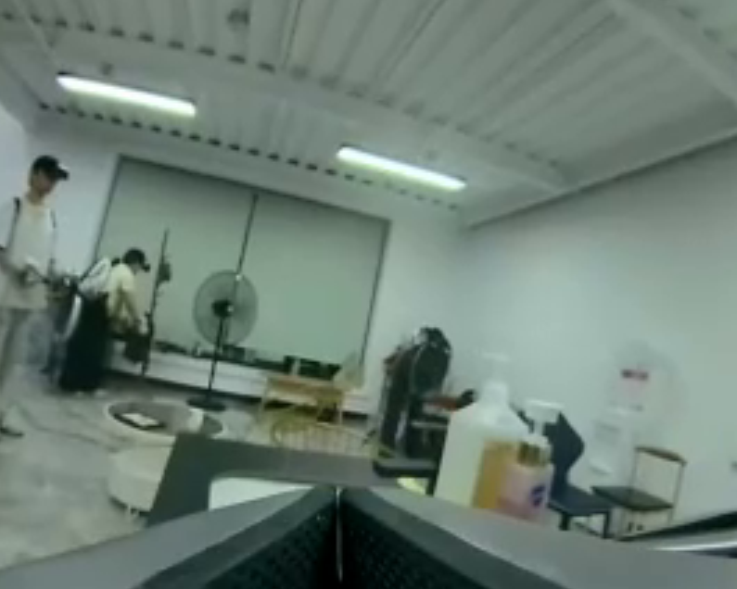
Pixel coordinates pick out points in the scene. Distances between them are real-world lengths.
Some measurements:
d(pixel [635, 256], pixel [73, 445]) ... 4.23 m
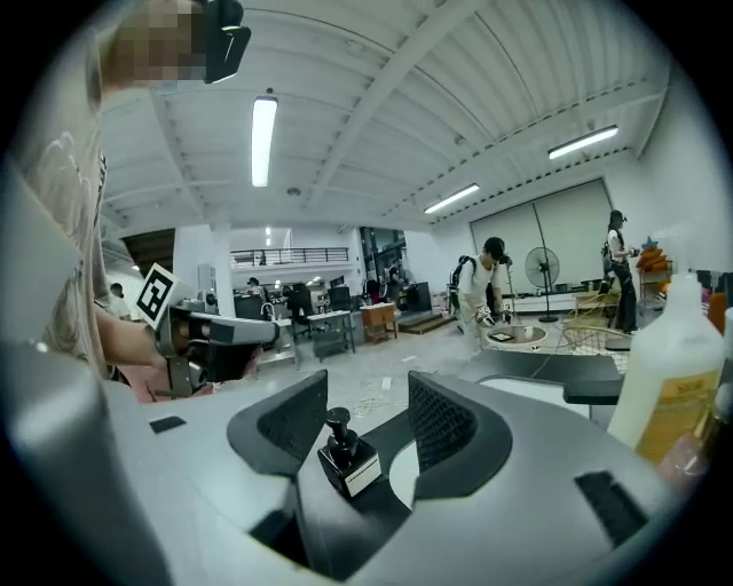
d(pixel [436, 189], pixel [386, 253]) ... 2.44 m
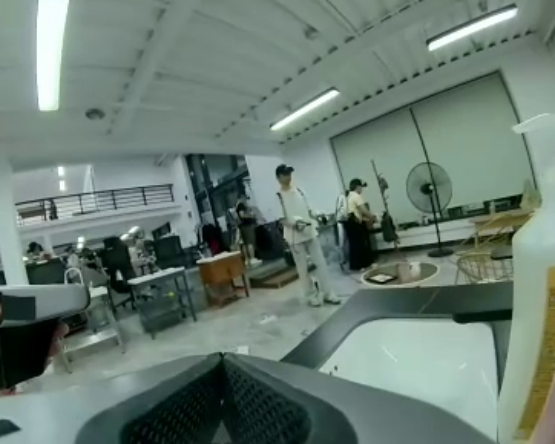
d(pixel [140, 146], pixel [187, 106]) ... 0.92 m
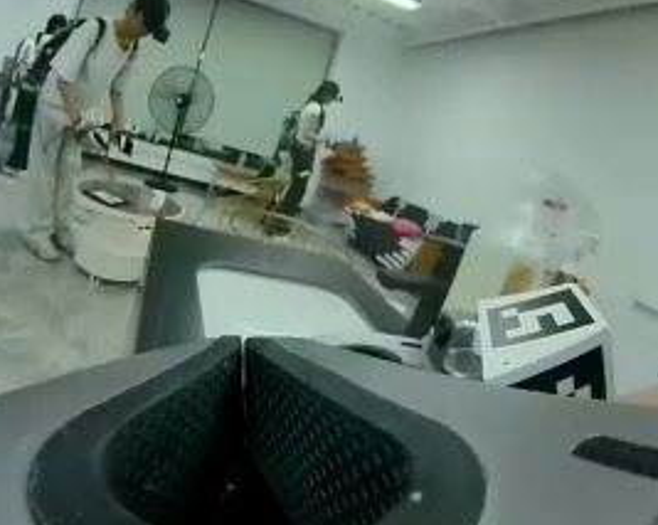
d(pixel [454, 186], pixel [311, 25]) ... 2.63 m
